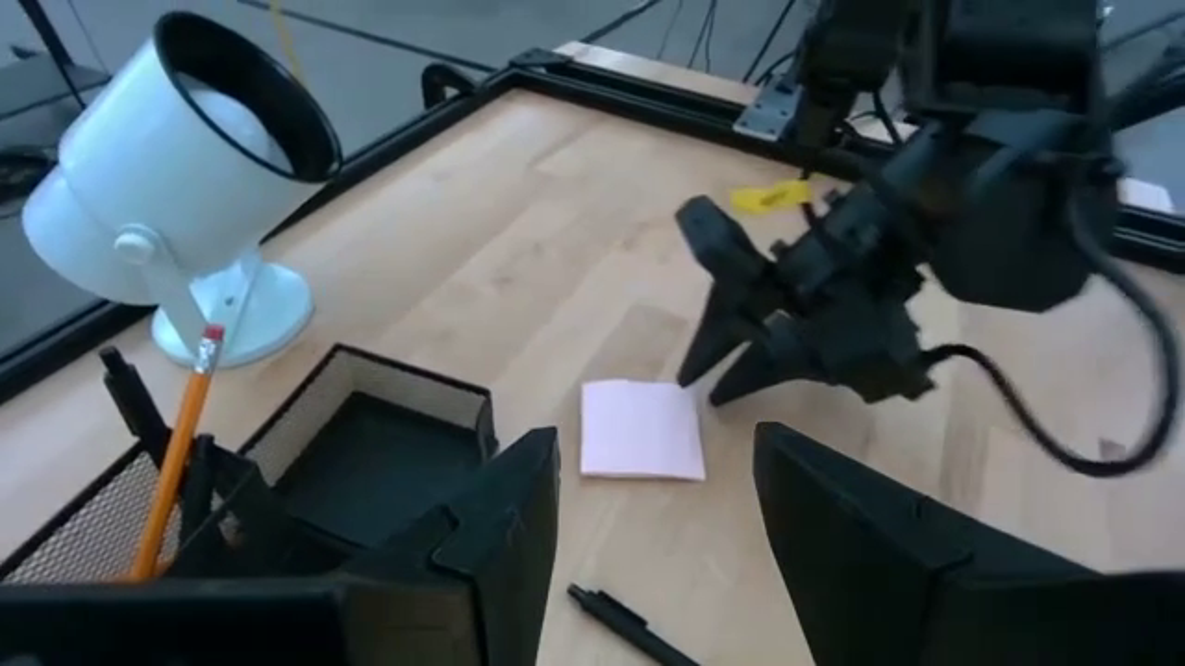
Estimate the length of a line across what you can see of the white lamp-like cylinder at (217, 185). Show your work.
Physical span: about 16.7 cm
Endpoints: (130, 302), (295, 82)
Apparent span = sqrt((295 - 130)^2 + (302 - 82)^2) = 275 px
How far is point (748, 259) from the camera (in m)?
0.308
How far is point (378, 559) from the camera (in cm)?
6.1
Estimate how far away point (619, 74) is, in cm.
75.4
